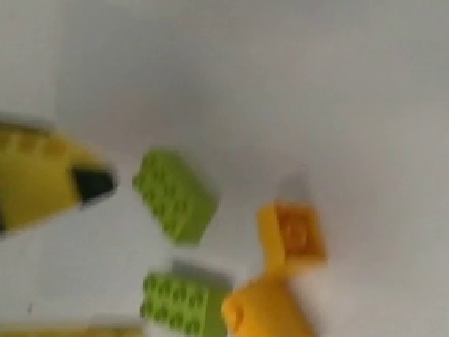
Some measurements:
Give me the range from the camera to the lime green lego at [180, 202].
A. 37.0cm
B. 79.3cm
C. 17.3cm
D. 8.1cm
A
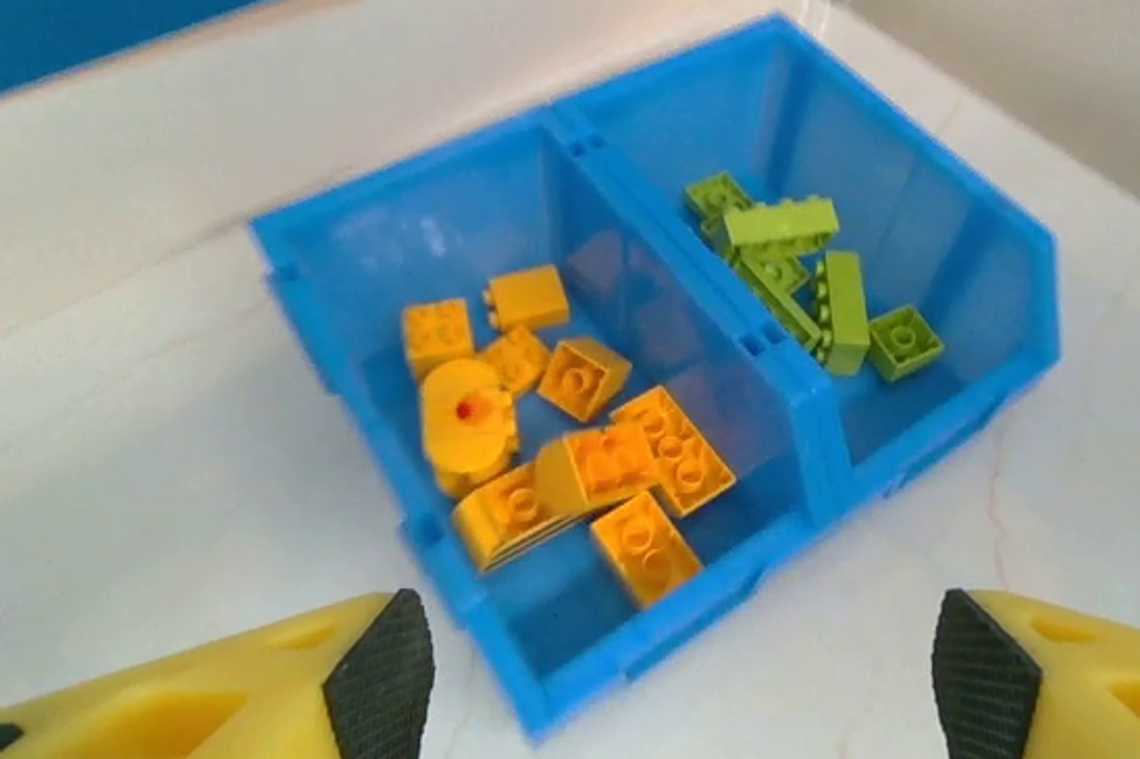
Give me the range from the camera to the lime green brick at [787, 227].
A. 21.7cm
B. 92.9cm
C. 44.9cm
C
